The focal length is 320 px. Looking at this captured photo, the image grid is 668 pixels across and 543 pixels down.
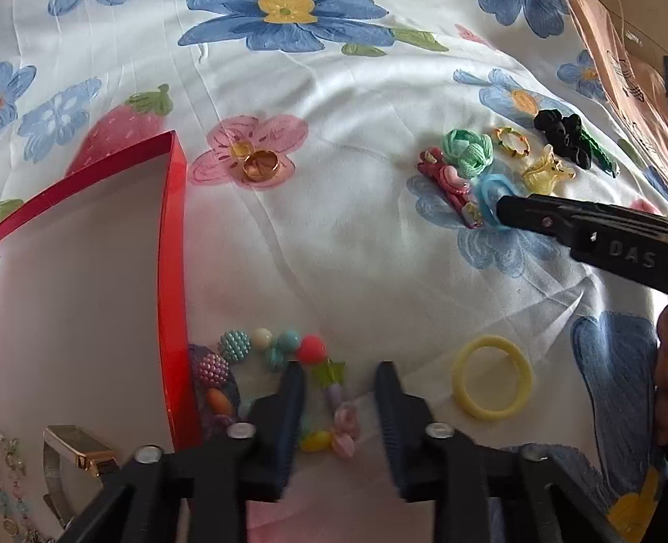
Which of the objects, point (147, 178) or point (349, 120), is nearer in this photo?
point (147, 178)

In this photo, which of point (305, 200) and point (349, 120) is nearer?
point (305, 200)

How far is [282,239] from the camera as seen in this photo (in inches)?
6.22

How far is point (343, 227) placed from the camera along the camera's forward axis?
163 millimetres

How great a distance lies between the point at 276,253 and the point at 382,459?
105 mm

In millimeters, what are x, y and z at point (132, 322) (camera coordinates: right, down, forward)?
(-97, 23, 129)

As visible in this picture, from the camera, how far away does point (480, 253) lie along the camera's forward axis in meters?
0.161

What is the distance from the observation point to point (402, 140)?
203 mm

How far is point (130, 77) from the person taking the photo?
23.7cm

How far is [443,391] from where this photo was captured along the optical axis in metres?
0.118

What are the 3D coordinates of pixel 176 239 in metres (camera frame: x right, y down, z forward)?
(-0.076, -0.016, 0.140)

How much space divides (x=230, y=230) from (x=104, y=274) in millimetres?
78

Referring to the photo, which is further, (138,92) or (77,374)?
(138,92)

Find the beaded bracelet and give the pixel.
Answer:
(311,349)

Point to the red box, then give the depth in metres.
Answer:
(170, 270), 0.122 metres

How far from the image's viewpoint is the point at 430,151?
0.618 ft

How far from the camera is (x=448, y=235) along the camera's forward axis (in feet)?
0.544

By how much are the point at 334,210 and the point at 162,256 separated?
0.092 m

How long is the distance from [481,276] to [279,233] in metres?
0.107
